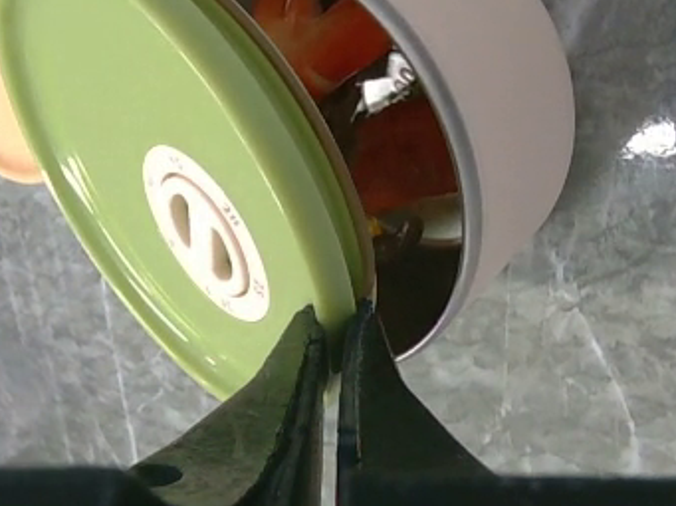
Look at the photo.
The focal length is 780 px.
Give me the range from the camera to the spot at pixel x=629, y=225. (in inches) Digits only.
8.3
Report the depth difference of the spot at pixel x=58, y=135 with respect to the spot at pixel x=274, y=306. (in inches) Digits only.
1.4
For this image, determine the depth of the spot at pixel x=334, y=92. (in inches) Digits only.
8.0
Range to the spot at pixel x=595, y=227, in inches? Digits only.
8.6
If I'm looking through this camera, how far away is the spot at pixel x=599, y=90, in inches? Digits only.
7.8
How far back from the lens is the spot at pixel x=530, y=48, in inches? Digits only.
7.2
